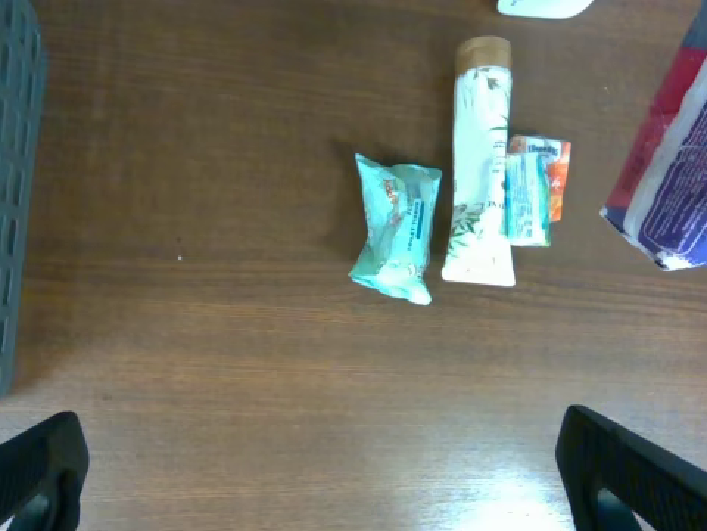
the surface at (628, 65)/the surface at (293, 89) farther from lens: The surface at (628, 65).
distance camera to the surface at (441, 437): 441 millimeters.
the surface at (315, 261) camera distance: 424 millimeters.
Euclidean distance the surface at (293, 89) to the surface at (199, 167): 110 millimeters.
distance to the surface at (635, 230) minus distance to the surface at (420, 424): -214 millimeters.
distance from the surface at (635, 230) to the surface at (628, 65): 357 millimeters.
